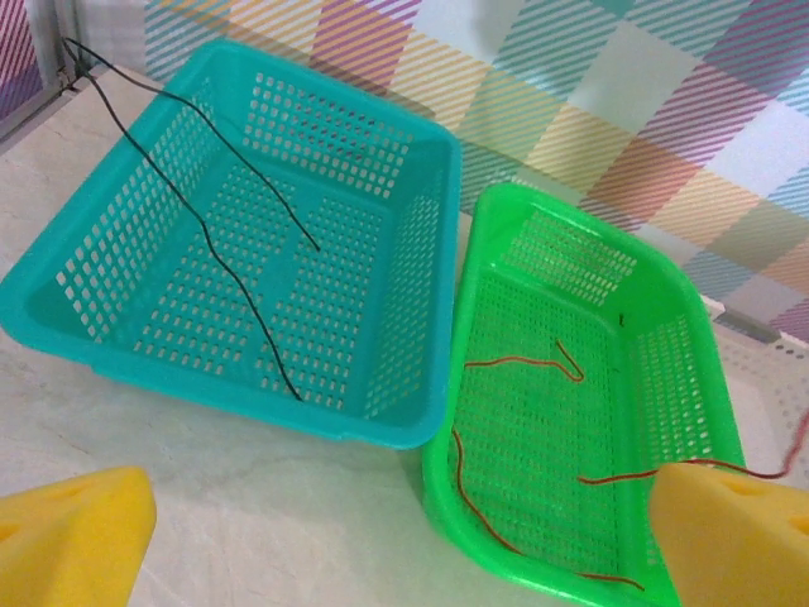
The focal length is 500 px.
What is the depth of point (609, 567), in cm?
40.8
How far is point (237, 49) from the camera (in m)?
0.461
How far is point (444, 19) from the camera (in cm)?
47.4
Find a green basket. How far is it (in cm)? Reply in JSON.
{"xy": [551, 275], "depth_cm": 56.7}
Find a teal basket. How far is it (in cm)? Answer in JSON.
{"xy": [119, 290], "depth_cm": 36.4}
